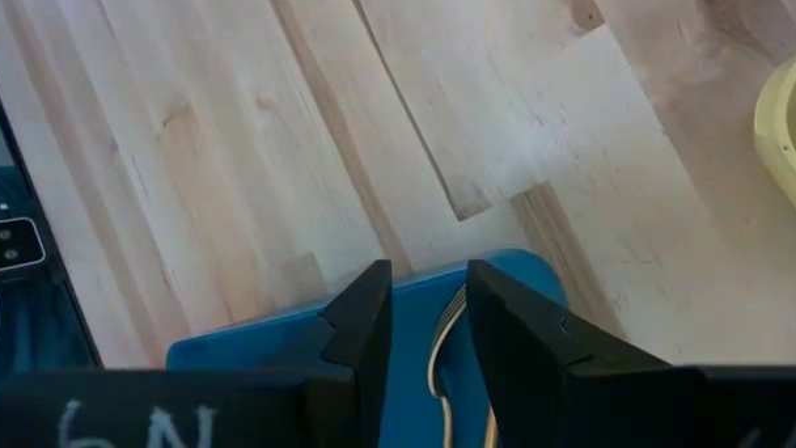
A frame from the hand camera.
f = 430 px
Measured from the camera, the gold fork at (439, 350) is 201 mm away.
